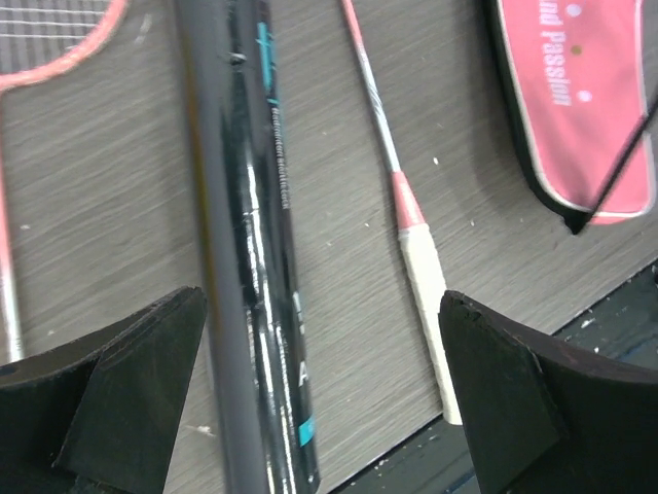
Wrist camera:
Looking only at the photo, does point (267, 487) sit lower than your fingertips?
Yes.
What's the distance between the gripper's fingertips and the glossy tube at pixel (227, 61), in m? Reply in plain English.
Straight-line range from the fingertips to the glossy tube at pixel (227, 61): 0.16m.
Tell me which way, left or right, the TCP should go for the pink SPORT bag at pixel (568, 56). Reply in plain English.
The pink SPORT bag at pixel (568, 56) is positioned to the gripper's right.
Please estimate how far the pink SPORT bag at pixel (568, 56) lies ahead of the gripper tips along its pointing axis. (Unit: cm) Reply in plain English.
The forward offset of the pink SPORT bag at pixel (568, 56) from the gripper's fingertips along the gripper's pointing direction is 24cm.
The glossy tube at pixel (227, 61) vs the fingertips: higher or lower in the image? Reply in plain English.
In the image, the glossy tube at pixel (227, 61) appears higher than the fingertips.
